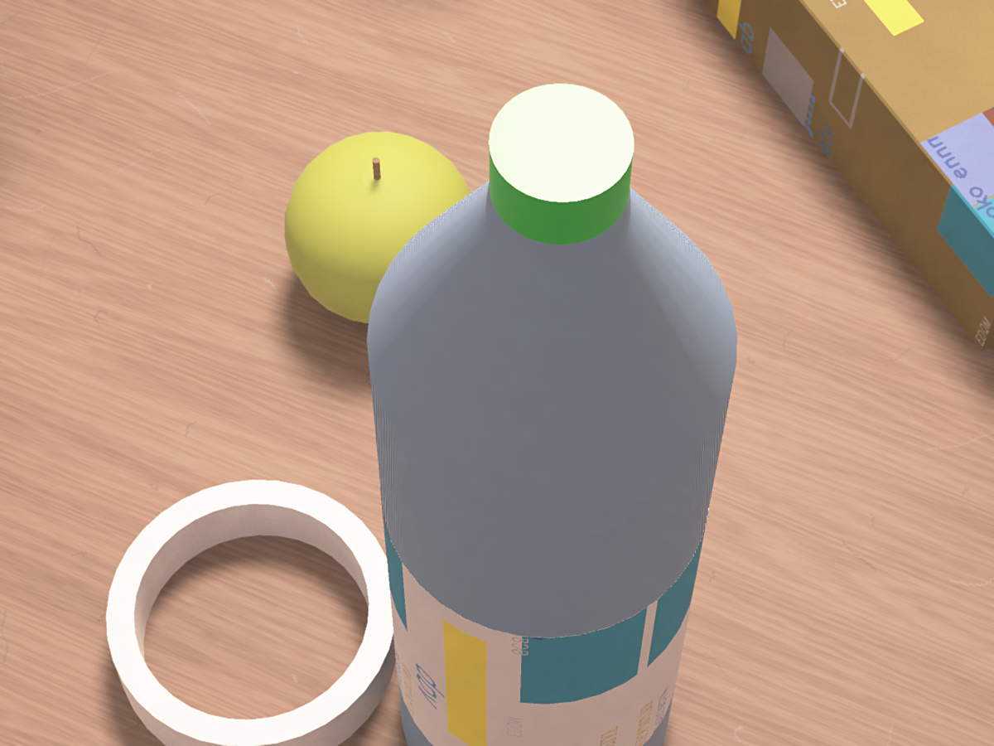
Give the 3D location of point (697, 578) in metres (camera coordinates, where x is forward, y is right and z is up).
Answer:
(0.756, 0.068, -0.069)

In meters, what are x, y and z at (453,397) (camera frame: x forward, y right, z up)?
(0.504, -0.010, -0.005)

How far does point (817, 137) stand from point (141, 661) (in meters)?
0.32

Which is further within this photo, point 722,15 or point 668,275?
point 722,15

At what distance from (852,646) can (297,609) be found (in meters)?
0.18

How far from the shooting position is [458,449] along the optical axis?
1.672 feet

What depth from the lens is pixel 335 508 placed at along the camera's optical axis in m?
0.74

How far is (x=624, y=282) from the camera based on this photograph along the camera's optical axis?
0.49 meters

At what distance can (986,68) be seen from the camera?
789 mm

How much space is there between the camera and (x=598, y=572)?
547 mm

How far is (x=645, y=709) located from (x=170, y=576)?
0.609 ft

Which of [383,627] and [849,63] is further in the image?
[849,63]

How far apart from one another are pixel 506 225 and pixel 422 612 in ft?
0.52

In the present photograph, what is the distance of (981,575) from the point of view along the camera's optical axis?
75.7cm

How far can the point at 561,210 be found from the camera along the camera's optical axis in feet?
1.51

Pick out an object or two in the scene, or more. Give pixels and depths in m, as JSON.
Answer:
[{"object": "bottle", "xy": [547, 440], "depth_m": 0.502}]

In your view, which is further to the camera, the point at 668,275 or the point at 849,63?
the point at 849,63

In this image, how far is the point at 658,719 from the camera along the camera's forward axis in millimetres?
683
